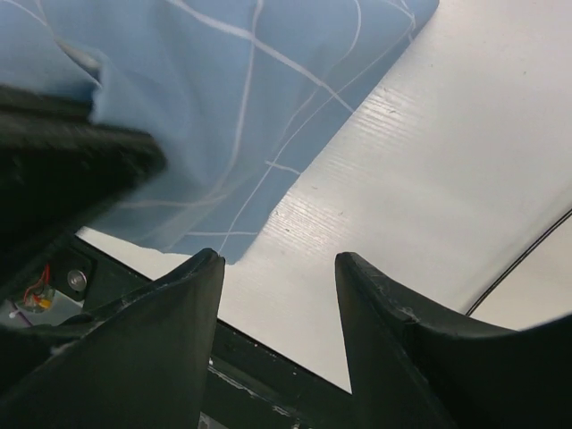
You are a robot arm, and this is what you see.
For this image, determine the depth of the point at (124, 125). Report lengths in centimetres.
Approximately 10.4 cm
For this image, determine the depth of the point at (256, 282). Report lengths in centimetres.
Approximately 41.3 cm
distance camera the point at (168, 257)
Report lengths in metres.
Approximately 0.437 m
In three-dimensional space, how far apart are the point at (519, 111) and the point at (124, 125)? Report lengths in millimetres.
Approximately 344 mm
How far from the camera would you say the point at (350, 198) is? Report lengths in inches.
Approximately 14.5 in
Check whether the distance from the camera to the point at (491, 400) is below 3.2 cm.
Nope
